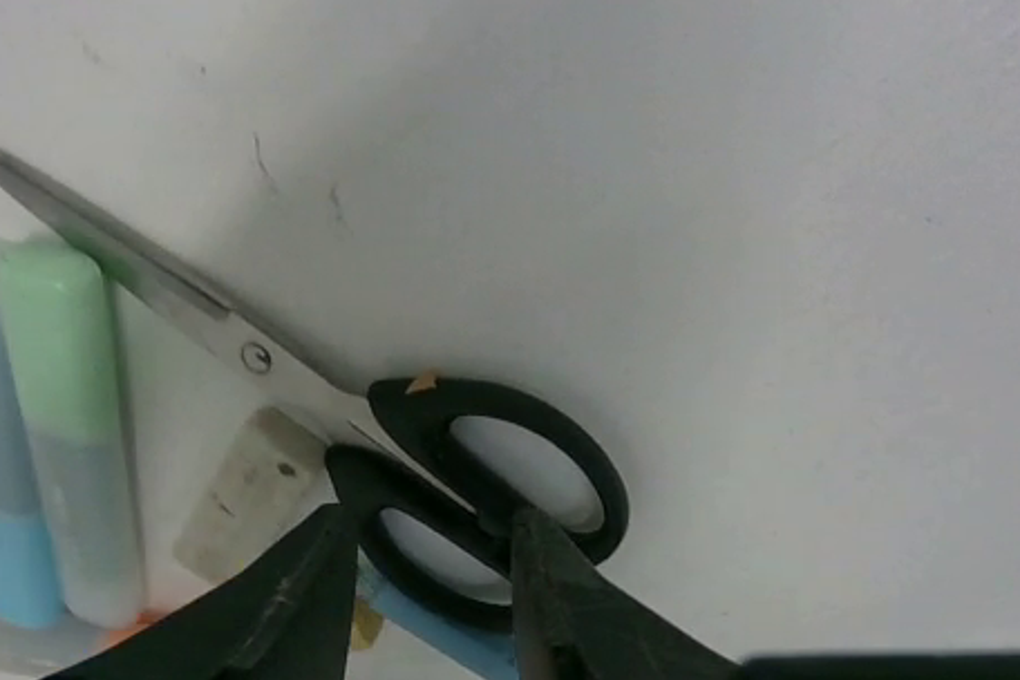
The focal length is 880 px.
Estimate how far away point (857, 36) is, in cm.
12.8
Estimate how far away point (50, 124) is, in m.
0.177
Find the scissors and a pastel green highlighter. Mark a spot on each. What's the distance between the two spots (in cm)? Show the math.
Scissors: pixel (397, 455), depth ≈ 19.3 cm
Pastel green highlighter: pixel (52, 298), depth ≈ 18.2 cm
Gap across the image ≈ 7.8 cm
Depth gap = 19.3 − 18.2 = 1.1 cm
Total distance = √(gap across the image² + depth gap²) = √(7.8² + 1.1²) = 7.9 cm
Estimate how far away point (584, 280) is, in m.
0.162
